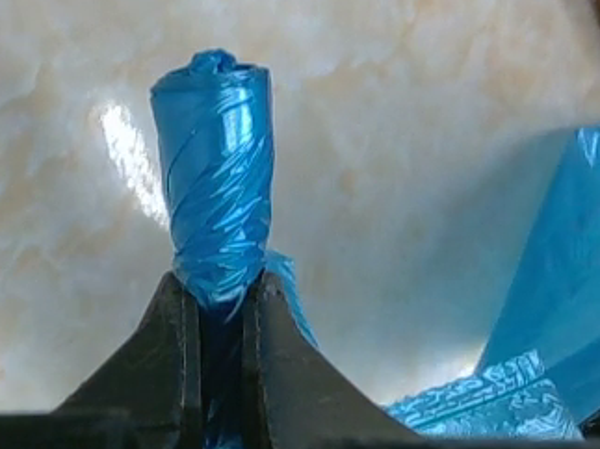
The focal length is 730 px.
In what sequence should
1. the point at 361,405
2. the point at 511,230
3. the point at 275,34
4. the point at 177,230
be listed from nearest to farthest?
1. the point at 361,405
2. the point at 177,230
3. the point at 275,34
4. the point at 511,230

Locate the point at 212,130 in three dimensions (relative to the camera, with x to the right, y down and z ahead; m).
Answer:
(-0.015, -0.016, 0.121)

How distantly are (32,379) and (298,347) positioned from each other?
20.4cm

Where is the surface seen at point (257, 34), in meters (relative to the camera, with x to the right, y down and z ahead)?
(-0.020, -0.087, 0.328)

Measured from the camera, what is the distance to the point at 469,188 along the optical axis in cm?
40.8

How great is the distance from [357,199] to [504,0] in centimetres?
15.7

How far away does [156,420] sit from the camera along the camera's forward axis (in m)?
0.07

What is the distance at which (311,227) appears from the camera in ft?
1.14

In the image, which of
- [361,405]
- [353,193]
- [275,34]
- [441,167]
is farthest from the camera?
[441,167]

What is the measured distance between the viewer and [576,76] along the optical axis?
462 mm

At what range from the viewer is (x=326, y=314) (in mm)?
354

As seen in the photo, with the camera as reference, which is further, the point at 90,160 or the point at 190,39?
the point at 190,39

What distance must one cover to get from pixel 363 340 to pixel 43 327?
0.527ft

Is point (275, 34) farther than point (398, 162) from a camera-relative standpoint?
No

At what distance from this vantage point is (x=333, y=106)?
354 mm

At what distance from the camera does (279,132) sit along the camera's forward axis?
0.34 metres

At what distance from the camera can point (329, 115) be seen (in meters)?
0.35

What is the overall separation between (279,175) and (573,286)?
0.18 metres

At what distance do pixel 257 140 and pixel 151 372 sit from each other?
4.9 cm

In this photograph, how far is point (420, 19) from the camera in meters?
0.39

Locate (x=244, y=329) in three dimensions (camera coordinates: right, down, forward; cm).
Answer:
(-0.9, 1.6, 10.9)

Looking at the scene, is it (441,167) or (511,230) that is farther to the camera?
(511,230)

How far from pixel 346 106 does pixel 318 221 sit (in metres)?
0.06
